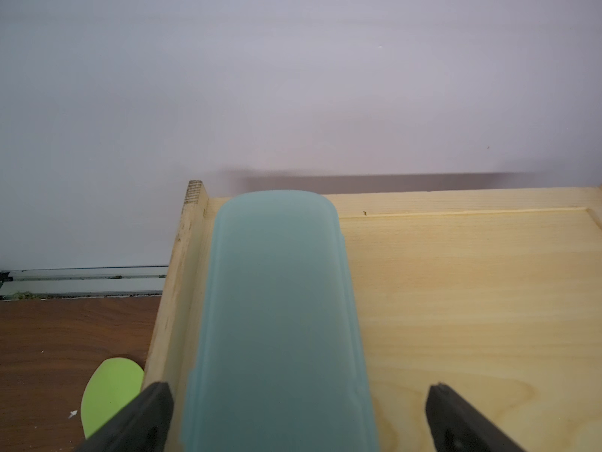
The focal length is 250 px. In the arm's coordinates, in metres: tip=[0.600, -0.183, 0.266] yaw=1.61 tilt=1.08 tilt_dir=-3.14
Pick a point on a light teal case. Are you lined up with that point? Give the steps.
Light teal case: at (271, 408)
Going straight down, the gripper lands at: (299, 387)
Gap right in the picture ≈ -0.011 m
Gap up in the picture ≈ -0.007 m
Picture right, in the arm's axes = (cos(yaw), sin(yaw)) = (cos(1.61), sin(1.61)) = (-0.039, 0.999)
Picture up, in the arm's axes = (-sin(yaw), cos(yaw)) = (-0.999, -0.039)
Move = gap right × picture right + gap up × picture up = -0.011 × (-0.039, 0.999) + (-0.007) × (-0.999, -0.039) = (0.007, -0.011) m
New position = tip + move = (0.600, -0.183) + (0.007, -0.011) = (0.607, -0.194) m
Distance to move = √(0.007² + (-0.011)²) = 0.013 m
Lined up (within 0.02 m)? 0.013 < 0.02, so yes
